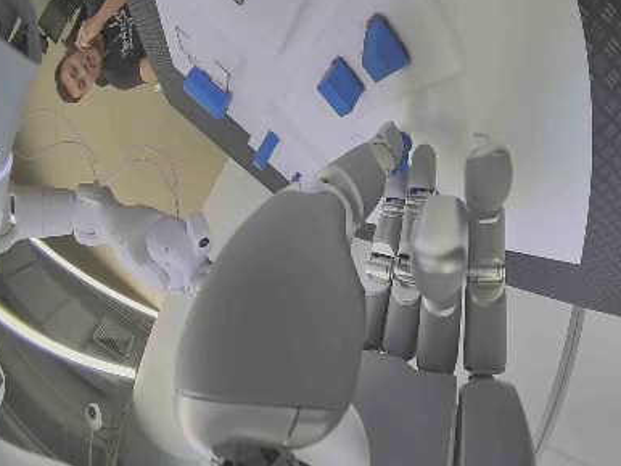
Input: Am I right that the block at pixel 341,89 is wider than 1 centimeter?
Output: Yes.
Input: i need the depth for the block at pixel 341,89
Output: 110 millimeters.
